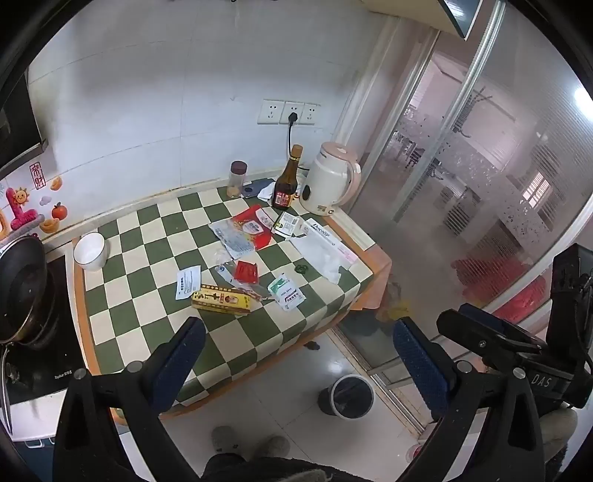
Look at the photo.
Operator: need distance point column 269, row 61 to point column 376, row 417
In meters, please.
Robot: ~1.85 meters
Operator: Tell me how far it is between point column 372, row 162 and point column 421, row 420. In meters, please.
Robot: Around 1.74 meters, point to point.
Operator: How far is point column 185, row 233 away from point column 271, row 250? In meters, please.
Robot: Looks like 0.27 meters.
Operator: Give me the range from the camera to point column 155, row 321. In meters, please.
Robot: About 0.44 meters from the camera.
